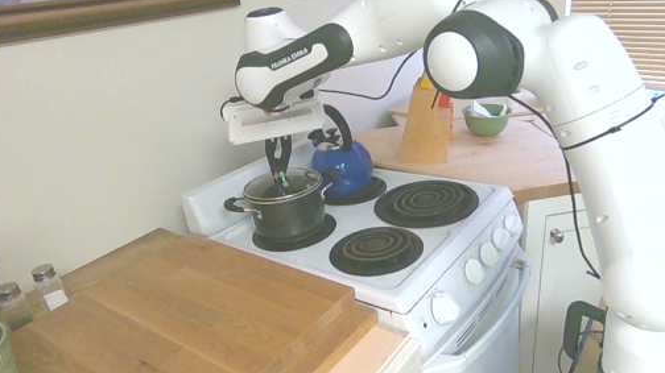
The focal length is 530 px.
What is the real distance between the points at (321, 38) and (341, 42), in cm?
3.2
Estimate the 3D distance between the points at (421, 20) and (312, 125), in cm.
45.6
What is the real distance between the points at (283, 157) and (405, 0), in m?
0.521
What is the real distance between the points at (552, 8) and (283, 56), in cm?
38.7
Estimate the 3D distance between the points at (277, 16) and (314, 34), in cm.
20.2
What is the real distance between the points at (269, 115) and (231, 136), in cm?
8.5
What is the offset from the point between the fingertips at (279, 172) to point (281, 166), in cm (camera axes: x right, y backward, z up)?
0.9, 1.7, 1.1
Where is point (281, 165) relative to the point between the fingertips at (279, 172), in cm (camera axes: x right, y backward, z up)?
0.9, 1.9, 1.4
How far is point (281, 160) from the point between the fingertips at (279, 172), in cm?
3.7
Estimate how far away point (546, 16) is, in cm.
66.8
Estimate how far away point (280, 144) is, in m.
1.091
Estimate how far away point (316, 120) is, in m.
1.085
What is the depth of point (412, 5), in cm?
67.7
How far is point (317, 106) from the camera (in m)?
1.061
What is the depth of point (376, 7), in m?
0.717
